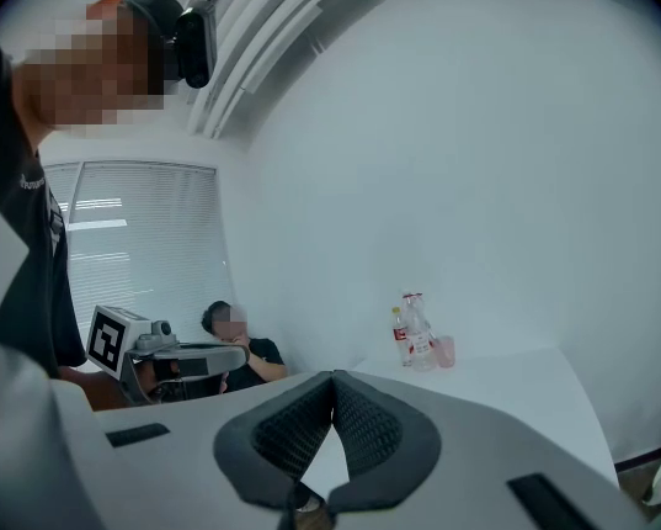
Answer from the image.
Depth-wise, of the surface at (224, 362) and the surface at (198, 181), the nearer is the surface at (224, 362).
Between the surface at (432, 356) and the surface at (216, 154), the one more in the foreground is the surface at (432, 356).
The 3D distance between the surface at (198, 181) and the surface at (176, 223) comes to 40.9 centimeters.
